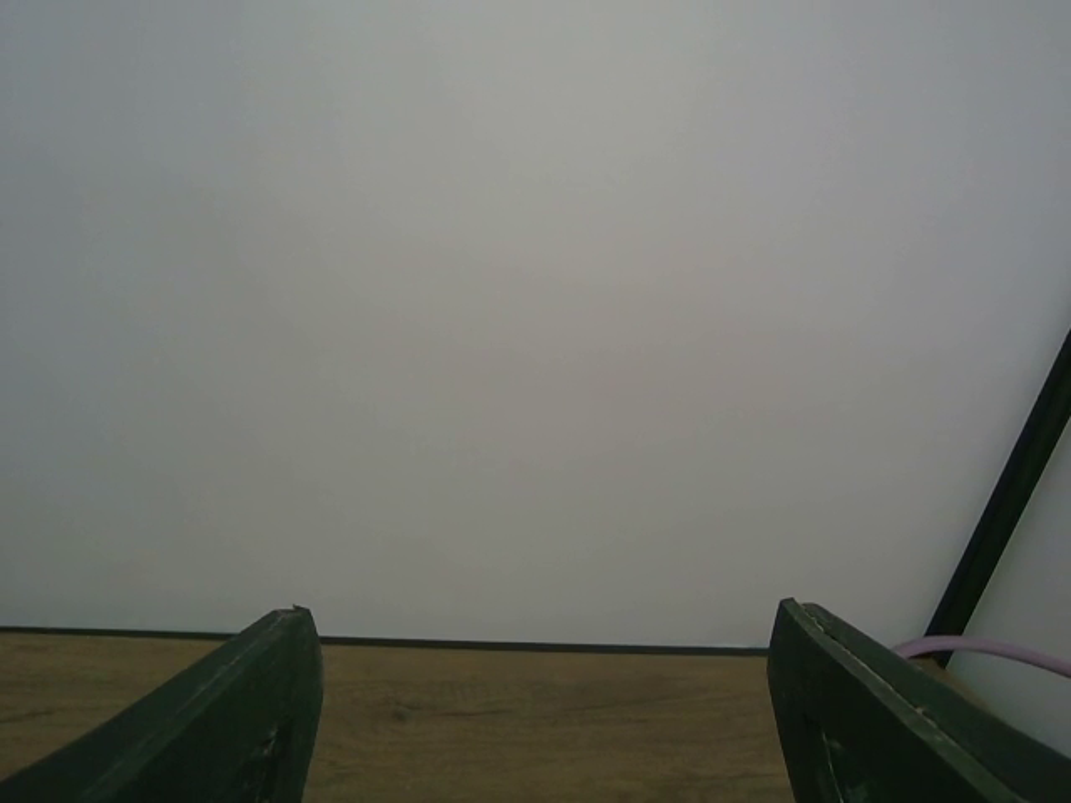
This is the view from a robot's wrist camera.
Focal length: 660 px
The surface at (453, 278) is 37.1 centimeters above the table.
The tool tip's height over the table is 37.6 centimeters.
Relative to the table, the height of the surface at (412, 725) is 0.0 centimeters.
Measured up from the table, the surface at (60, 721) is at 0.0 centimeters.
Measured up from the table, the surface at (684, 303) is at 39.4 centimeters.
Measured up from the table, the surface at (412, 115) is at 49.4 centimeters.
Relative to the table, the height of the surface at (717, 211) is 48.6 centimeters.
